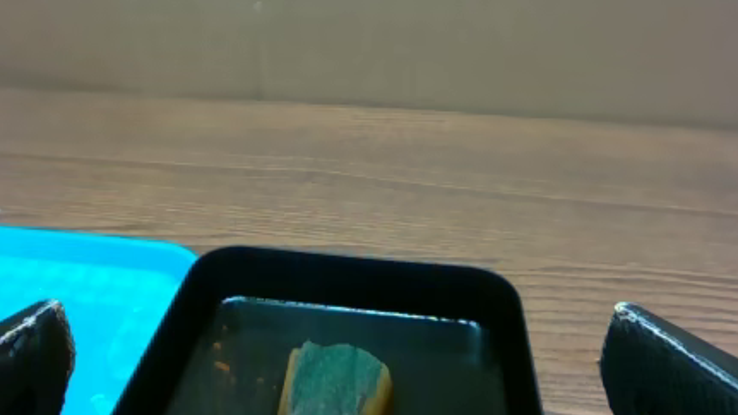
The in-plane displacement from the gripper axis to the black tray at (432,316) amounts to 2.3 inches to the right and 6.8 inches down.
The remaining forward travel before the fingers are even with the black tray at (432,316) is 7.4 inches.
